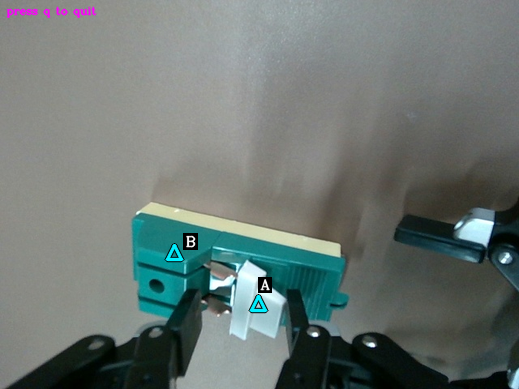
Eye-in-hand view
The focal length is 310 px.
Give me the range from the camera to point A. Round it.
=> 0.15 m from the camera.
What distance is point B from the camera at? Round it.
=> It's about 0.15 m away.
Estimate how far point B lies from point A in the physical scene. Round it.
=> It's about 0.05 m.
